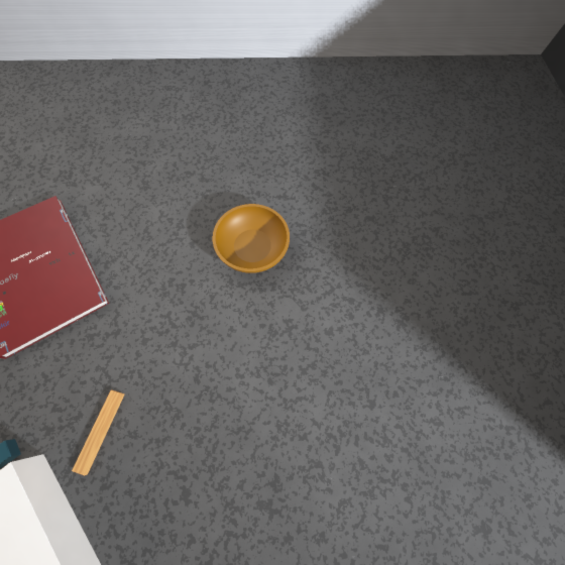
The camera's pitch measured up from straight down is 21°.
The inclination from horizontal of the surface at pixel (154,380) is 0°.
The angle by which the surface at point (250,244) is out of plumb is 90°.
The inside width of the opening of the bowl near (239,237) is 11.0 cm.
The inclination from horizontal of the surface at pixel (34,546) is 0°.
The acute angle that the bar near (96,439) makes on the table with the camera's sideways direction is 73°.
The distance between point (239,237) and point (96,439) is 34.1 cm.
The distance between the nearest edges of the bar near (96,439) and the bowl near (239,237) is 22.4 cm.
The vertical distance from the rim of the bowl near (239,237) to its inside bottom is 3.1 cm.
